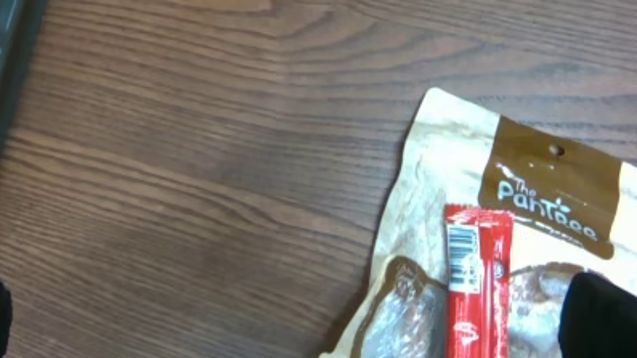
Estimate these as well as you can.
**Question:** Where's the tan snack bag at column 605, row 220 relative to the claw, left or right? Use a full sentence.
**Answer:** Aligning the TCP with the tan snack bag at column 605, row 220 requires a shift to the right.

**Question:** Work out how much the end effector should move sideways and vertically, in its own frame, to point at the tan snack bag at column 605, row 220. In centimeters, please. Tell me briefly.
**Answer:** It's 17.1 cm right and 9.5 cm down.

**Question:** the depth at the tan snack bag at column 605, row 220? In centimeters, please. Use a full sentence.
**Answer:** The depth of the tan snack bag at column 605, row 220 is 27.0 cm.

